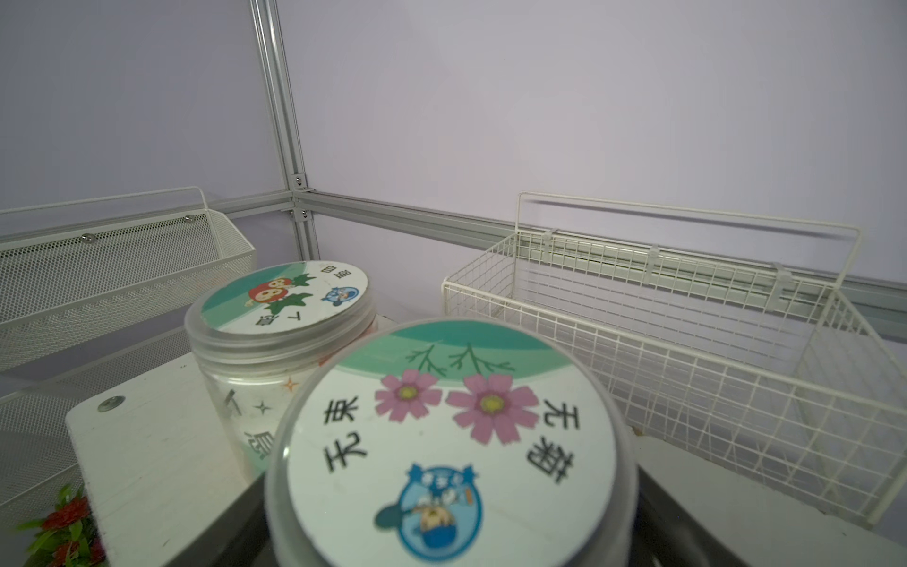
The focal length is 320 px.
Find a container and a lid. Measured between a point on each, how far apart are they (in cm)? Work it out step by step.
Container: pixel (451, 447), depth ~ 6.7 cm
Lid: pixel (294, 310), depth ~ 14.2 cm
Offset in the image plane ~ 7.2 cm
Depth offset = 14.2 - 6.7 = 7.5 cm
Total distance = sqrt(offset in the image plane**2 + depth offset**2) = sqrt(7.2**2 + 7.5**2) = 10.4 cm
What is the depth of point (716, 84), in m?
0.254
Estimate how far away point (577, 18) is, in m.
0.294
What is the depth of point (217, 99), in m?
0.522
